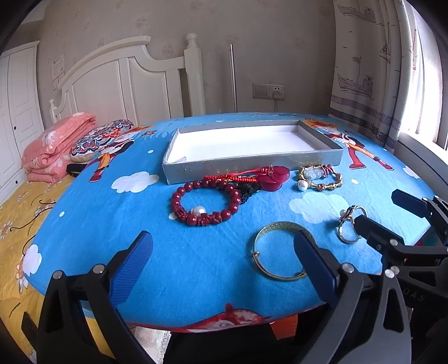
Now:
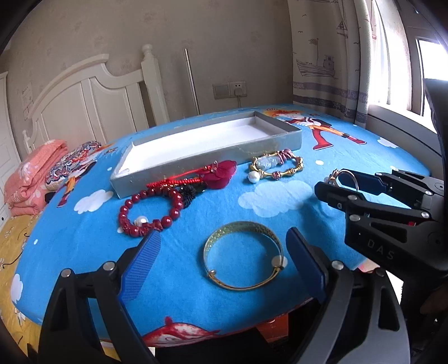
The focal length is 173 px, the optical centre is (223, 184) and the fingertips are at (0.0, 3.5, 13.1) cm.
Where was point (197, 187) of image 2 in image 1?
[253, 186]
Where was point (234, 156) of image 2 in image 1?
[283, 162]
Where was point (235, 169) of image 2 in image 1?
[289, 176]
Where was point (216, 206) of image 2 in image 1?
[270, 207]
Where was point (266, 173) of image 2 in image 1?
[312, 184]
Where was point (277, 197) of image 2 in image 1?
[321, 207]
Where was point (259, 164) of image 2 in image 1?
[307, 174]
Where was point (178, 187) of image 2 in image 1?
[233, 183]
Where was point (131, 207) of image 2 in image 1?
[183, 195]
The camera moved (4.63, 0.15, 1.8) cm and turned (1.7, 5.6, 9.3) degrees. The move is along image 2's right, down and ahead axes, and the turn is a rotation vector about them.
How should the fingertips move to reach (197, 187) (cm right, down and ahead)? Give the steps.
Same point in image 1: (253, 186)
Lens distortion: small
Corrected for the turn = (253, 186) rotated by (-1.7, -5.6, -9.3) degrees = (236, 188)
Disparity in x = 236 − 197 = 39 px
Pixels from centre = 236 − 223 = 13 px
Depth = (focal length × move right − pixels from centre × move ahead) ÷ disparity = (173 × 4.63 − 13 × 1.8) ÷ 39 = (800.99 − 23.4) ÷ 39 = 777.59 ÷ 39 = 19.9 cm
Right of the camera = (x − centre x) × depth ÷ focal length = (197 − 223) × 19.9 ÷ 173 = -3.0 cm
Down from the camera = (y − centre y) × depth ÷ focal length = (187 − 184) × 19.9 ÷ 173 = 0.3 cm
From the fingertips = (right, down, depth) − fingertips = (-3.0, 0.3, 19.9) − (0.0, 3.5, 13.1) = (-3.0, -3.2, 6.8) cm
Between the fingers? no
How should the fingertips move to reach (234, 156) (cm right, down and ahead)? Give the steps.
Same point in image 1: (283, 162)
Lens distortion: too large to triangulate
Depth by eye ≈ 23.2 cm
Right of the camera = (x − centre x) × depth ÷ focal length = (234 − 223) × 23.2 ÷ 173 = 1.5 cm
Down from the camera = (y − centre y) × depth ÷ focal length = (156 − 184) × 23.2 ÷ 173 = -3.8 cm
From the fingertips = (right, down, depth) − fingertips = (1.5, -3.8, 23.2) − (0.0, 3.5, 13.1) = (1.5, -7.3, 10.1) cm
Between the fingers? no
